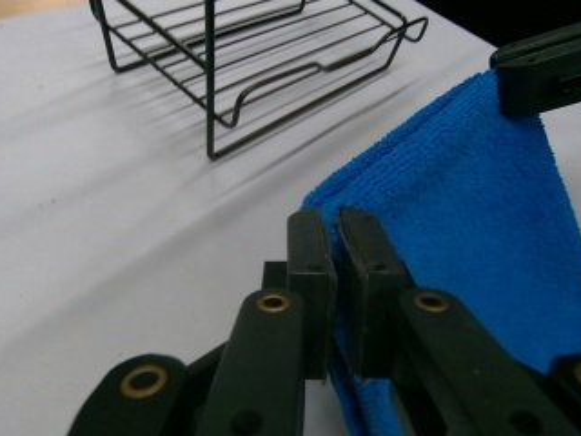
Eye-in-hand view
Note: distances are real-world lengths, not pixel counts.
**Question:** Tell me how far it is between the spot at [186, 222] and the spot at [178, 62]. Tell me briefly.
**Answer:** Looks like 14.7 cm.

**Question:** Tell me how far it is between the spot at [22, 144] and the spot at [73, 262]. Tell me briefly.
**Answer:** Looks like 8.9 cm.

**Question:** Tell me how far it is between the spot at [271, 109] and the spot at [449, 277]. Tell me briefly.
**Answer:** Looks like 17.9 cm.

**Question:** Which is closest to the camera between the spot at [73, 262] and the spot at [271, 109]? Tell me briefly.
**Answer:** The spot at [73, 262] is in front.

